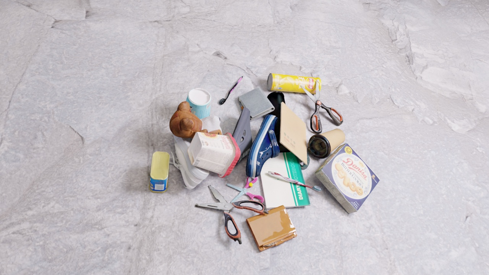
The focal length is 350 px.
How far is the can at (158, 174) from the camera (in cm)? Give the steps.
Edges: (161, 151), (157, 192)
Actual size across the line of sight ≈ 12.5 cm
Size in the image = √((161 - 157)² + (192 - 151)²) = 41 px
Depth = focal length × actual size / size in the image = 350 × 12.5 / 41 = 106.7 cm
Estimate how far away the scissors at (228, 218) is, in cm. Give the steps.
Edges: (195, 204), (241, 243)
Actual size across the line of sight ≈ 18.4 cm
Size in the image = √((241 - 195)² + (243 - 204)²) = 60 px
Depth = focal length × actual size / size in the image = 350 × 18.4 / 60 = 107.3 cm
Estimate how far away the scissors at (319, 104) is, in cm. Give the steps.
Edges: (303, 85), (315, 133)
Actual size across the line of sight ≈ 19.3 cm
Size in the image = √((315 - 303)² + (133 - 85)²) = 49 px
Depth = focal length × actual size / size in the image = 350 × 19.3 / 49 = 137.9 cm
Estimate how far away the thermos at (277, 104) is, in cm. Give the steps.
Edges: (275, 91), (282, 152)
Actual size across the line of sight ≈ 22.7 cm
Size in the image = √((282 - 275)² + (152 - 91)²) = 61 px
Depth = focal length × actual size / size in the image = 350 × 22.7 / 61 = 130.2 cm
